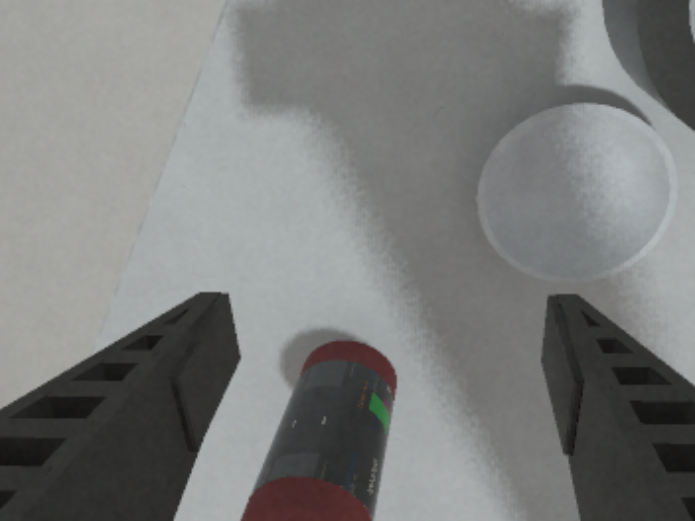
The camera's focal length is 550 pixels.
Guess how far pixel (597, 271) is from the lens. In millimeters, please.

The depth is 226 mm.

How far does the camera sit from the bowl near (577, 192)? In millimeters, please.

Depth: 224 mm.

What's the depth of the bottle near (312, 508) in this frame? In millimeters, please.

The camera is 216 mm from the bottle near (312, 508).

